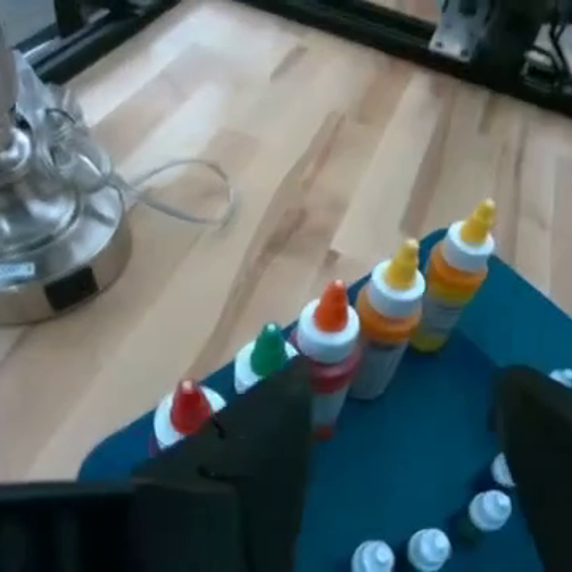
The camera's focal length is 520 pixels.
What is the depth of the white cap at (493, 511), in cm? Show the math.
Actual span ≈ 2.0 cm
Endpoints: (469, 511), (510, 511)
Span in the image = 510 − 469 = 41 px
Depth = focal length × actual span ÷ span in the image = 520 × 2.0 ÷ 41 = 25.4 cm
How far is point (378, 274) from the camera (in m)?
0.254
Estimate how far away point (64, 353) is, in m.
0.302
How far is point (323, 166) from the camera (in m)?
0.450
